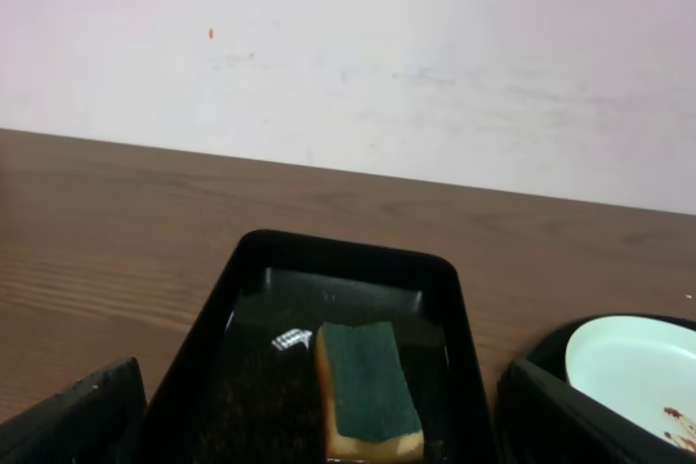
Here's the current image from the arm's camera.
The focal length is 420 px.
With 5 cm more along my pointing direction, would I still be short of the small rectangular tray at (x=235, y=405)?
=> Yes
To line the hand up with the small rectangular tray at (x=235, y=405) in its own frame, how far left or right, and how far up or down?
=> Shift 5.6 cm to the left and 14.3 cm down.
